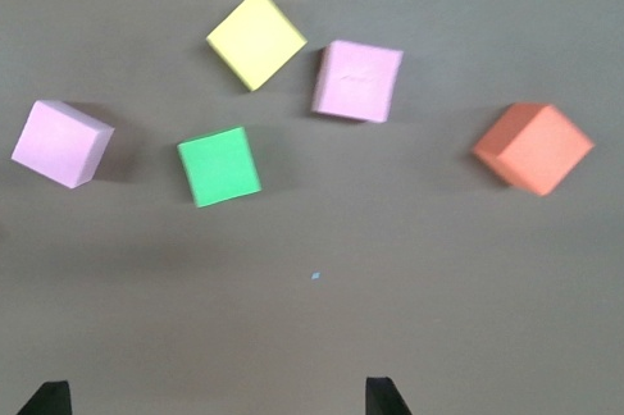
A curtain drawn across the picture starting from the right side would cover which first, the pale pink block at x=358, y=73 or the green block at x=218, y=160?

The pale pink block

If the green block at x=218, y=160 and the pale pink block at x=358, y=73 are sorted by x with reverse=False, which ends up last, the pale pink block at x=358, y=73 or the green block at x=218, y=160?

The pale pink block

Reading the photo as a north-up map, which of the green block at x=218, y=160 or the pale pink block at x=358, y=73 would you reach first when walking in from its southern edge?

The green block

Which of the pale pink block at x=358, y=73 or the green block at x=218, y=160 survives longer if the picture is cropped upward from its bottom?

The pale pink block

